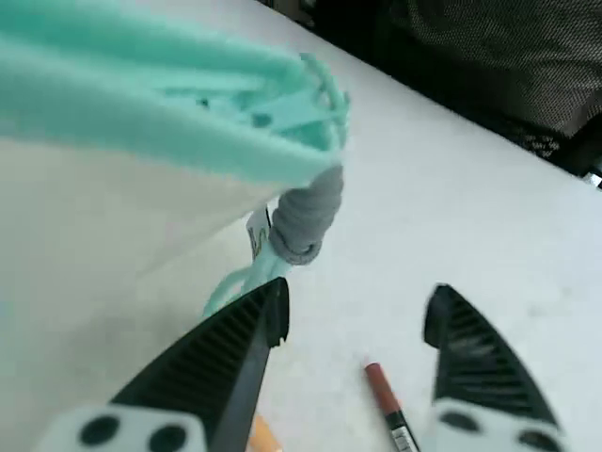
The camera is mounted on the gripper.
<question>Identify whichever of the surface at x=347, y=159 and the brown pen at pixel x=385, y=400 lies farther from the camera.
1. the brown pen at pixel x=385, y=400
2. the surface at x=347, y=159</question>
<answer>2</answer>
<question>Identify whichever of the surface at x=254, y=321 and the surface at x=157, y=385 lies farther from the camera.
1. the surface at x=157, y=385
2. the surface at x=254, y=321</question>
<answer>2</answer>
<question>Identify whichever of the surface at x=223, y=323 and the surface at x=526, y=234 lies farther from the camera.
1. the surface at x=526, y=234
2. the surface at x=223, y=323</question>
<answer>1</answer>
